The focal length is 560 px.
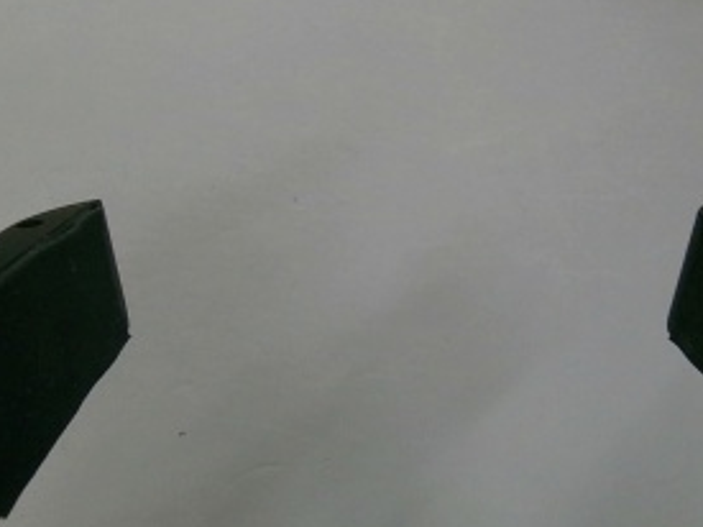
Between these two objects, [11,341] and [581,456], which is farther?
[581,456]

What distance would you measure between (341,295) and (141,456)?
0.237 ft

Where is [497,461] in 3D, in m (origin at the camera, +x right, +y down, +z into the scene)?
(0.041, 0.055, 0.152)

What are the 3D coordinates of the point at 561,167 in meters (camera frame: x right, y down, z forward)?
(0.080, -0.037, 0.209)

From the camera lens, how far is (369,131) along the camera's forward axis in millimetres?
212

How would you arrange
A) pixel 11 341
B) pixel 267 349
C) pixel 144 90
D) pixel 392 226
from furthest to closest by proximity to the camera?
pixel 144 90, pixel 392 226, pixel 267 349, pixel 11 341

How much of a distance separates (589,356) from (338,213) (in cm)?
9.4

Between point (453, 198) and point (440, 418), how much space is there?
8.0 centimetres

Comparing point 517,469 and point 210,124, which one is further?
point 210,124

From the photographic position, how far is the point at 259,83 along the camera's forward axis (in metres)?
0.220

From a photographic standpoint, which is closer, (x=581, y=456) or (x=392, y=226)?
(x=581, y=456)

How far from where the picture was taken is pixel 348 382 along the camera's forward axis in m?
0.160

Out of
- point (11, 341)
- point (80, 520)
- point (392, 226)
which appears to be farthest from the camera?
point (392, 226)

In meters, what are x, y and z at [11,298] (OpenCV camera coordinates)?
(-0.039, 0.004, 0.065)

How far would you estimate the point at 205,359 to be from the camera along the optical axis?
0.527 feet

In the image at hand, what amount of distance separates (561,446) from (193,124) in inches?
6.52

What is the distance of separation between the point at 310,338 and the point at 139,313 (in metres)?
0.052

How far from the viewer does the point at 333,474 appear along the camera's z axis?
14.7 cm

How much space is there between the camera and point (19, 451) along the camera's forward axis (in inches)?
2.59

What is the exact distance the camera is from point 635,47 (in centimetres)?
25.0

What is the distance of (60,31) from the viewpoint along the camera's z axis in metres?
0.226

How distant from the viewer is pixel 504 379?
165 millimetres

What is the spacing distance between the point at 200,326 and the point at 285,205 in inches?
2.01
